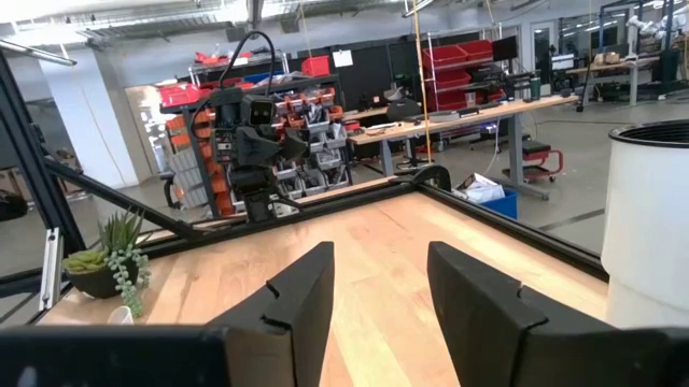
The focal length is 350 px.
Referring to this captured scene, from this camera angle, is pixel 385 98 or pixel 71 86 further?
pixel 71 86

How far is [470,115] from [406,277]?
226.6 cm

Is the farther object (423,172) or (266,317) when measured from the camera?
(423,172)

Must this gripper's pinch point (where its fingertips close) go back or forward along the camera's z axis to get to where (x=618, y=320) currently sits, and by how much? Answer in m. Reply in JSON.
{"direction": "forward", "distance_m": 0.131}

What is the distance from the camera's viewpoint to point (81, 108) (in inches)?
168.03

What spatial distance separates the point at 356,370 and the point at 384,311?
0.296 feet

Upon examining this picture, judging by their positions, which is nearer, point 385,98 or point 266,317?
point 266,317

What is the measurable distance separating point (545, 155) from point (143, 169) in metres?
4.840

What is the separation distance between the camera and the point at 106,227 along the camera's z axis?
58.3 centimetres

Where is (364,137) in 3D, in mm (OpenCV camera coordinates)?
(123, -394, 2357)

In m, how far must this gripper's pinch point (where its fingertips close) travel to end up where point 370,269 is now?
0.402

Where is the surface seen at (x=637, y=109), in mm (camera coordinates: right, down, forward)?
(4179, -1237, 4950)

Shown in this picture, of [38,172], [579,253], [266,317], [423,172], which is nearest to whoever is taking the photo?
[266,317]

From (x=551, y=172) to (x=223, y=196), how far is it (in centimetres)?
265.9

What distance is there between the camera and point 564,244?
1.454 feet

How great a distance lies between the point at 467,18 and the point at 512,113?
302.4 cm

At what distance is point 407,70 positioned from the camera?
4.100 meters

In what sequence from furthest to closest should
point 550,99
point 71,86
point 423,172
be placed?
point 71,86 → point 550,99 → point 423,172

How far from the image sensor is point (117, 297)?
556 millimetres

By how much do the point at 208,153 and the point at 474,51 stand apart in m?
3.392

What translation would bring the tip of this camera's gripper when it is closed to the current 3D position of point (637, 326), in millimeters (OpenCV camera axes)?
(179, 67, 116)

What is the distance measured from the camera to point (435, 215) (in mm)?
649

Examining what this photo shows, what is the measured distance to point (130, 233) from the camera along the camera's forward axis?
0.579 metres

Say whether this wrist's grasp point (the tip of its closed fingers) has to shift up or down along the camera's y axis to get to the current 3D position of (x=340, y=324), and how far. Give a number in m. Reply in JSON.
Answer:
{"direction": "down", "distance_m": 0.127}

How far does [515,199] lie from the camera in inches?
91.92

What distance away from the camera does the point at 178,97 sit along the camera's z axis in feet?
7.419

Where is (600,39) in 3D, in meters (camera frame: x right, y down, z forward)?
(3.817, -2.350, 5.191)
